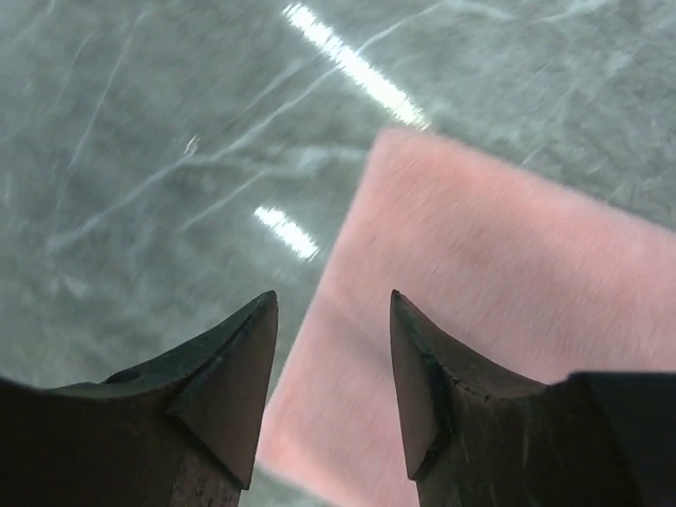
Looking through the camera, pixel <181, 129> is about 214 mm away.
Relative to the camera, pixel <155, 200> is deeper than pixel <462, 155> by 32 mm.
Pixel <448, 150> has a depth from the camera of 192 mm.
